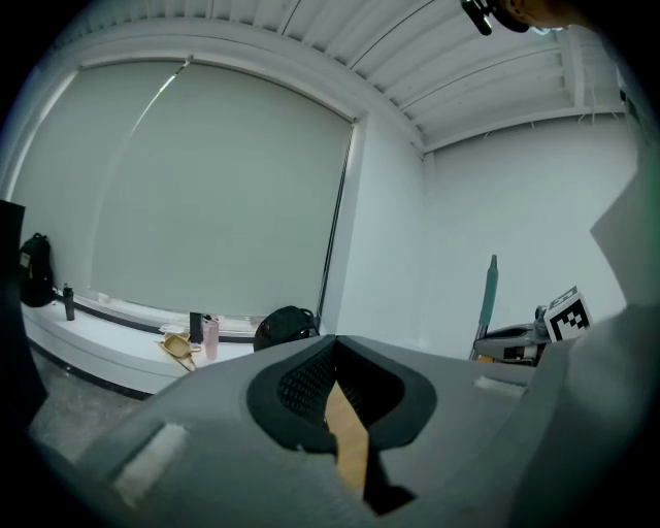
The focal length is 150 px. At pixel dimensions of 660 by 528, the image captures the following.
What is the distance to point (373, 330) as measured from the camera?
123.9cm

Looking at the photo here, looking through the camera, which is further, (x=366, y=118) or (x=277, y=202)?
(x=366, y=118)

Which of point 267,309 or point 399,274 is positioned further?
point 399,274

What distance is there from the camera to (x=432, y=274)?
4.852ft

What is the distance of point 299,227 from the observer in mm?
1118

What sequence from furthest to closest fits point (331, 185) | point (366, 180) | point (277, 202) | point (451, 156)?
point (451, 156)
point (331, 185)
point (366, 180)
point (277, 202)

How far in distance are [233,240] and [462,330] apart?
6.567 ft

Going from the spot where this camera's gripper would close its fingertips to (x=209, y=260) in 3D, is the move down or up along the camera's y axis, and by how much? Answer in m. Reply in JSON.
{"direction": "up", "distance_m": 0.056}

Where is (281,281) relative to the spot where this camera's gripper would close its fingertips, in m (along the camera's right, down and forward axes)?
(-0.364, 0.090, 0.960)

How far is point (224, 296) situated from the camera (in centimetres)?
87.5

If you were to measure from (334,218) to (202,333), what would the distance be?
129.5cm

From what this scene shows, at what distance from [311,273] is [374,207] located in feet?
2.357

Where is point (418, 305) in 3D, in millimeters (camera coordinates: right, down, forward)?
(960, 499, 1566)

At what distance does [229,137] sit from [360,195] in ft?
3.363

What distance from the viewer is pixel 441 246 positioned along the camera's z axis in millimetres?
1431

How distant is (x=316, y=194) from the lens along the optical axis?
45.81 inches

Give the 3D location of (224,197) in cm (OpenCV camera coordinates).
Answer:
(-67.3, -40.0, 83.2)

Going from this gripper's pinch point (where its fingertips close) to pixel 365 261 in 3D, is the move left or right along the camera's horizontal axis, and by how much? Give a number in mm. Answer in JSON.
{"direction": "right", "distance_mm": 247}

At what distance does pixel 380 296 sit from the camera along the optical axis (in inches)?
49.27

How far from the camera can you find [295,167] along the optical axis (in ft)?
3.468

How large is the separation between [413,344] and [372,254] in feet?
3.903

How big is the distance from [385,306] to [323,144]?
150.2 centimetres

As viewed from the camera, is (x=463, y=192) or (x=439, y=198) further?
(x=439, y=198)

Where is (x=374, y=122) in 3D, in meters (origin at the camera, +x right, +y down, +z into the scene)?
(0.415, -1.329, 1.173)

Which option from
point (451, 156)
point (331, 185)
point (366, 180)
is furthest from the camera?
point (451, 156)

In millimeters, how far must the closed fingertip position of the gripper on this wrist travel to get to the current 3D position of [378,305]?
1246

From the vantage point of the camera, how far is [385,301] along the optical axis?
128.7cm
